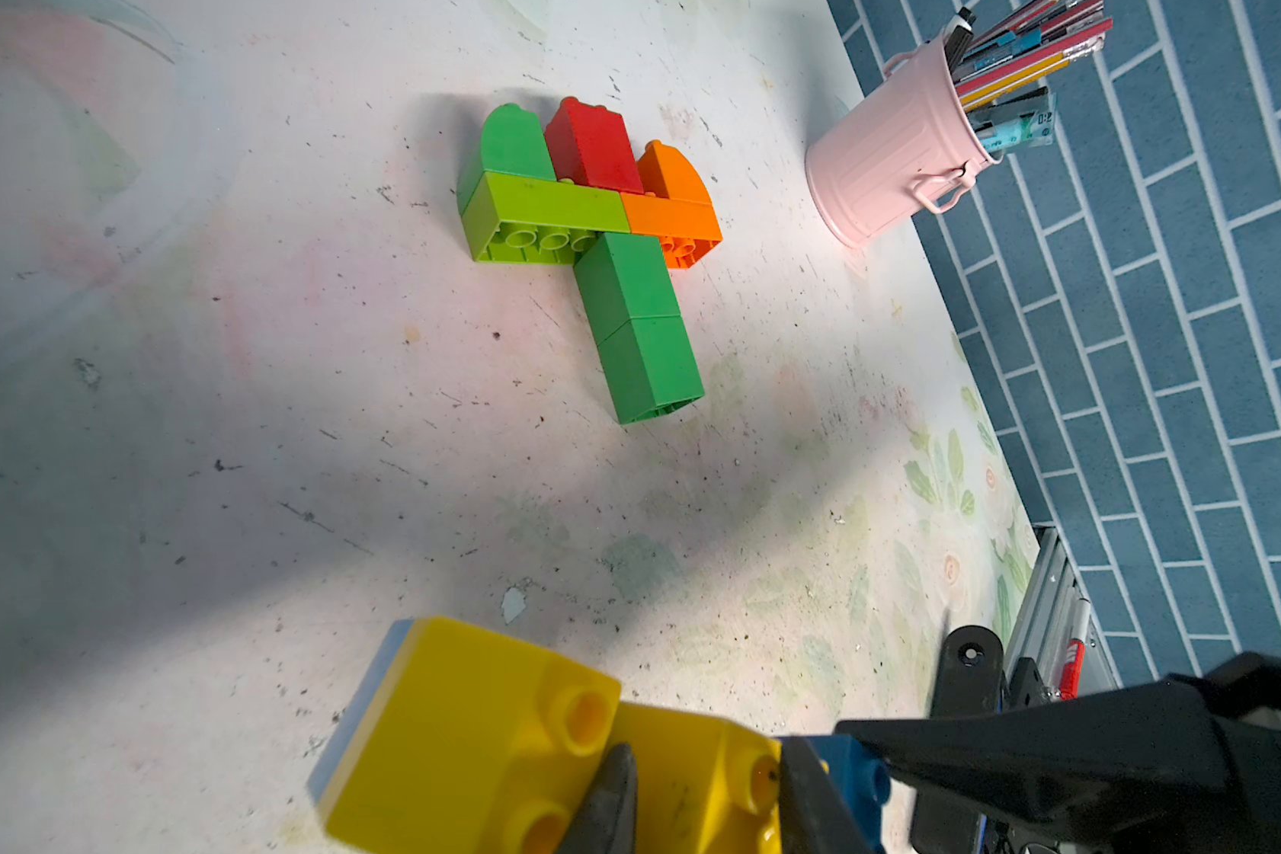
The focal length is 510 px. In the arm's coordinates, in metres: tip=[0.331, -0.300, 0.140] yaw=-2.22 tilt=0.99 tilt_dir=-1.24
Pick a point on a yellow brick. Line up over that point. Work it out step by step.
Yellow brick: at (697, 797)
Going straight down, the gripper lands at: (707, 747)
Error right in the image ≈ -0.009 m
Error up in the image ≈ -0.004 m
Image right, in the arm's axes = (cos(yaw), sin(yaw)) = (cos(-2.22), sin(-2.22)) = (-0.605, -0.797)
Image up, in the arm's axes = (-sin(yaw), cos(yaw)) = (0.797, -0.605)
Move = error right * image right + error up * image up = -0.009 * (-0.605, -0.797) + (-0.004) * (0.797, -0.605) = (0.002, 0.010) m
Goal = tip + move = (0.331, -0.300) + (0.002, 0.010) = (0.333, -0.290) m
Length of the move = sqrt(0.002^2 + 0.010^2) = 0.010 m
Lined up already (within 0.02 m)? 0.010 < 0.02, so yes
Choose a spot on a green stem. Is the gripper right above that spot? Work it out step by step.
Green stem: at (639, 321)
Going straight down, the gripper lands at: (707, 747)
Error right in the image ≈ 0.042 m (measured parallel to the ground, though from here the point appears left of the landing spot)
Error up in the image ≈ 0.145 m
Image right, in the arm's axes = (cos(yaw), sin(yaw)) = (cos(-2.22), sin(-2.22)) = (-0.605, -0.797)
Image up, in the arm's axes = (-sin(yaw), cos(yaw)) = (0.797, -0.605)
Move = error right * image right + error up * image up = 0.042 * (-0.605, -0.797) + 0.145 * (0.797, -0.605) = (0.090, -0.121) m
Goal = tip + move = (0.331, -0.300) + (0.090, -0.121) = (0.421, -0.421) m
Length of the move = sqrt(0.090^2 + (-0.121)^2) = 0.151 m
Lined up (within 0.02 m)? 0.151 >= 0.02, so no
